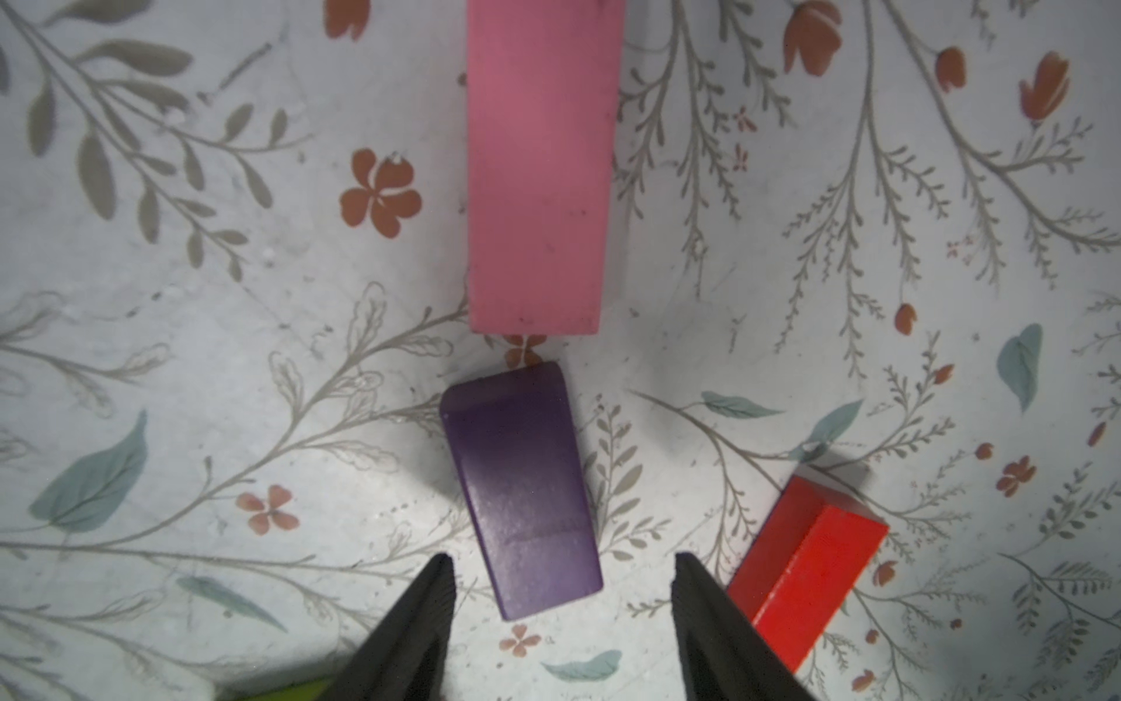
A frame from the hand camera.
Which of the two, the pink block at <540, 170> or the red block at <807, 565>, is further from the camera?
red block

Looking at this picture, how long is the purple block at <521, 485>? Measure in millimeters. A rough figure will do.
60

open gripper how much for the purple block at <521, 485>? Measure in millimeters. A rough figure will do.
29

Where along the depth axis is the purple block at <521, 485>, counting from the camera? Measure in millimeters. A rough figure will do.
93

